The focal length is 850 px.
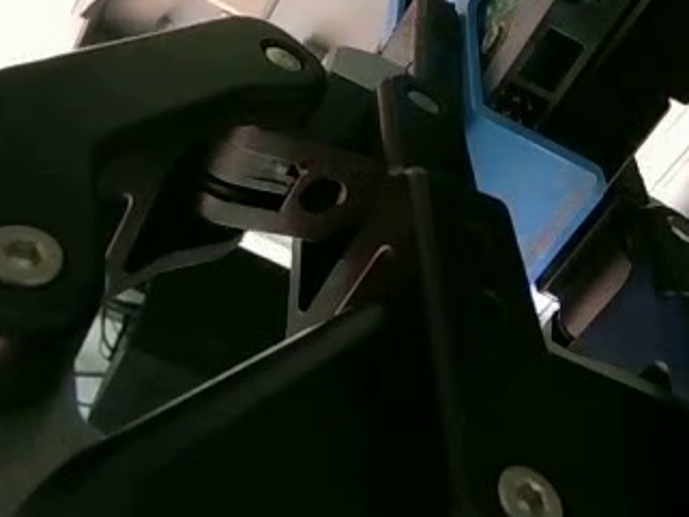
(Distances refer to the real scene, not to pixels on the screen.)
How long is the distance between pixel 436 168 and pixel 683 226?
0.155 ft

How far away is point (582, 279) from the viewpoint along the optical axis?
0.429 ft

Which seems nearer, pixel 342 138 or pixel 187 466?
pixel 187 466

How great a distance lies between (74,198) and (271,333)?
4.543 feet

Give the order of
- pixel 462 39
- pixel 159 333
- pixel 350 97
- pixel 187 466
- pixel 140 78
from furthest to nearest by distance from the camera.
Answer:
pixel 159 333
pixel 462 39
pixel 350 97
pixel 140 78
pixel 187 466

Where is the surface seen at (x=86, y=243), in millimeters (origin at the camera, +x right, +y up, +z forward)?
(-22, 2, 76)

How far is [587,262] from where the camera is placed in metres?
0.13

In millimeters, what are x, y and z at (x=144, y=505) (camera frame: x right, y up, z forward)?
(-14, -17, 63)

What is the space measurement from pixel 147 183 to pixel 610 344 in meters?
0.07

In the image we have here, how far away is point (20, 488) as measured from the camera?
2.72 inches

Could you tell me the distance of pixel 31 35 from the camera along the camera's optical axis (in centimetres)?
50.2

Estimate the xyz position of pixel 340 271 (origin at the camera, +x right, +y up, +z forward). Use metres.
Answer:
(0.000, -0.001, 0.105)

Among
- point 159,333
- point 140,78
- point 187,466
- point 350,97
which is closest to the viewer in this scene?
point 187,466

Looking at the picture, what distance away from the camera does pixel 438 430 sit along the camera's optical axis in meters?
0.07

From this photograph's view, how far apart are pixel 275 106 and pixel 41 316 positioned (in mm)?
44

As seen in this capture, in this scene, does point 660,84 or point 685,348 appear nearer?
point 685,348

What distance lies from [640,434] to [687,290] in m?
0.03

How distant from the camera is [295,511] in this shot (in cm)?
6.7

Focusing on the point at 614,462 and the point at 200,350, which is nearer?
the point at 614,462

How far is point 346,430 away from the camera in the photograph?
74 mm

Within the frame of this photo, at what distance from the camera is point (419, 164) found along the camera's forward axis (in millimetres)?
101

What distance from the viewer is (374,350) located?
83mm
